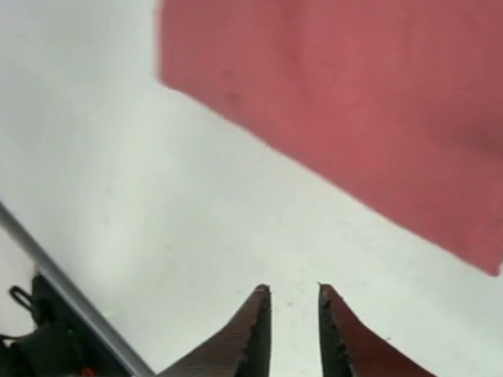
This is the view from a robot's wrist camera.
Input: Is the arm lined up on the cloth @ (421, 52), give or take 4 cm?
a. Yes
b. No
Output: b
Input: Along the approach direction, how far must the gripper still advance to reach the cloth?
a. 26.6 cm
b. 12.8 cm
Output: b
